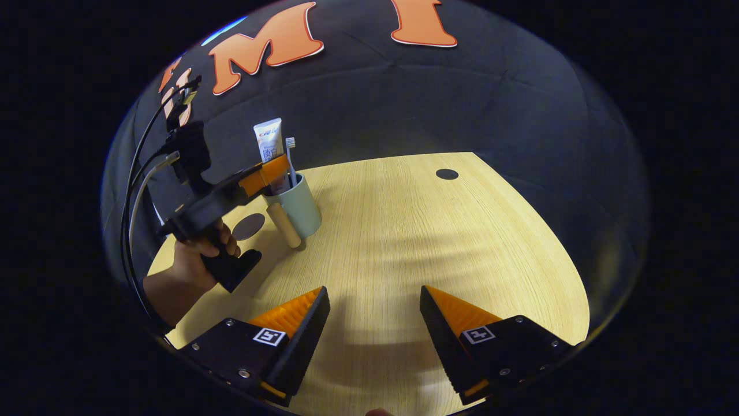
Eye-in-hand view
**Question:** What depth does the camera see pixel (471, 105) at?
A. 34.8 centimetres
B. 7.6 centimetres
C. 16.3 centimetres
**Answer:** A. 34.8 centimetres

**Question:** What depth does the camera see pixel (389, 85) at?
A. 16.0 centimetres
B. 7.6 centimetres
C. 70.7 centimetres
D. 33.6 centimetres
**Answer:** D. 33.6 centimetres

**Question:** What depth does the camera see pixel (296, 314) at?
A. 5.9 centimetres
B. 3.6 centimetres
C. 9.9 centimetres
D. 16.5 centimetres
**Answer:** C. 9.9 centimetres

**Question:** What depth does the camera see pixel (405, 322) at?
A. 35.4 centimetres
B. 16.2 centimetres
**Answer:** B. 16.2 centimetres

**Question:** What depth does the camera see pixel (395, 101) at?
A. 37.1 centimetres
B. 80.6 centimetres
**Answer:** A. 37.1 centimetres

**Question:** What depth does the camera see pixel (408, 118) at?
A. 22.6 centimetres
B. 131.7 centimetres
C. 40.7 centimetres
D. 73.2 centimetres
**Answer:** C. 40.7 centimetres

